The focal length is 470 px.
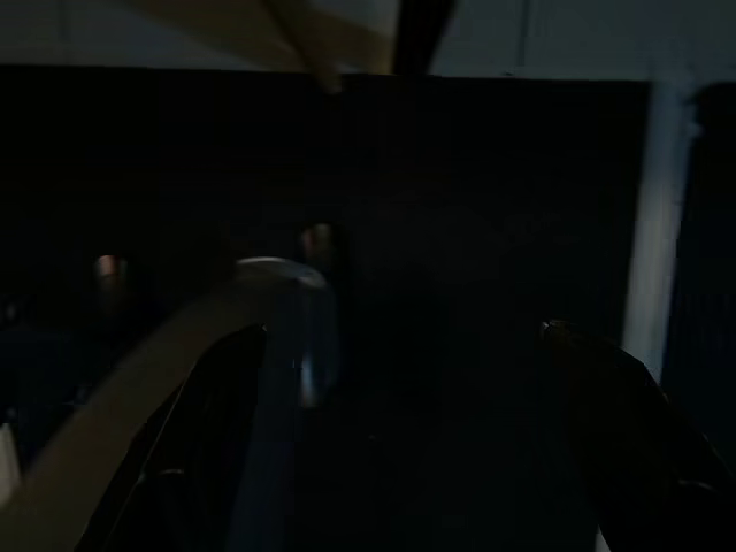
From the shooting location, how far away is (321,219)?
2.014 ft

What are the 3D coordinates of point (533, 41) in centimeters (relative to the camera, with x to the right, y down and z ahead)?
(21.2, -28.1, 58.1)

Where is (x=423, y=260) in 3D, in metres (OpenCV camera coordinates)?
(0.077, -0.003, 0.622)

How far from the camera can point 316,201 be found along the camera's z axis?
0.610 m

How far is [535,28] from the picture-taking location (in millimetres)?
578

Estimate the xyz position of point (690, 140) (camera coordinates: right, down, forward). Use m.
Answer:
(0.426, -0.159, 0.594)

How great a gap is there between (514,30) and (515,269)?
30.9 centimetres

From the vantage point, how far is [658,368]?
2.112ft

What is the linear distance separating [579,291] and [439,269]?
0.197 metres

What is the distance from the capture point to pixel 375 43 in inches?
22.62

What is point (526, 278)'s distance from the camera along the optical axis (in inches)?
24.66

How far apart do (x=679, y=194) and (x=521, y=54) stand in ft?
0.929

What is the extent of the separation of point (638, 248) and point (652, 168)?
0.354 ft

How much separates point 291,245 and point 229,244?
0.085 m

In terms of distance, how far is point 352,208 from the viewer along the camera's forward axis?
2.004 ft

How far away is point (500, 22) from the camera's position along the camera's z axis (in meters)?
0.577

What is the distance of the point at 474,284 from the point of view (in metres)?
0.628

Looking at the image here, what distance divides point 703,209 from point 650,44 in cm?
22.9
